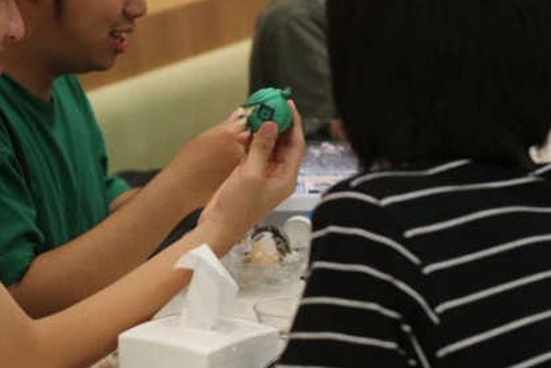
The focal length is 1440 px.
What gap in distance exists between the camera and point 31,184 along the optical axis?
2.37 m

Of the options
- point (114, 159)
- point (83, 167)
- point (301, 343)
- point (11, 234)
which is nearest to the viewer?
point (301, 343)

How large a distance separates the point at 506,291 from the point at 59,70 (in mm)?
1329

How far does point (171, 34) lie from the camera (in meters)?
3.90

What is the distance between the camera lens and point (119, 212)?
2.31m

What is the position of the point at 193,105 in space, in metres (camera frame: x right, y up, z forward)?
(-0.23, 0.22, 3.97)

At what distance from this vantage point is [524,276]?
133 cm

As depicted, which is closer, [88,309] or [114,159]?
[88,309]

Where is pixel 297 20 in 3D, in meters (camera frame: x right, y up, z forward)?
(0.05, 0.38, 3.38)

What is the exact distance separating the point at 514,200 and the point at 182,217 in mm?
1072

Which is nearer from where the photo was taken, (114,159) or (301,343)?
(301,343)

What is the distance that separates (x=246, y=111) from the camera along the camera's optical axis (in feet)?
7.27

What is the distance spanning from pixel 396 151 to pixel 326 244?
11 centimetres

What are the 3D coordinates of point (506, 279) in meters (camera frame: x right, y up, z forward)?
(0.21, -0.09, 1.32)

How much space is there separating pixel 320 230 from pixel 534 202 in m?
0.21

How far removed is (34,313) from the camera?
2197mm

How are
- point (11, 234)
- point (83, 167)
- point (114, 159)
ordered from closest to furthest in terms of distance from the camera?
1. point (11, 234)
2. point (83, 167)
3. point (114, 159)

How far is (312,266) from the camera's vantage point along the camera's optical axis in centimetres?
132

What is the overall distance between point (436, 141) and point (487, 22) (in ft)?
0.40

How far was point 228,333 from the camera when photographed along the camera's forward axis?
1.87 m

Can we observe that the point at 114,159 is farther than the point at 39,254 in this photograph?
Yes

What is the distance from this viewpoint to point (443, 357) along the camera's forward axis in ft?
4.24

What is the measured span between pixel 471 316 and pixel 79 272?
1.04 meters
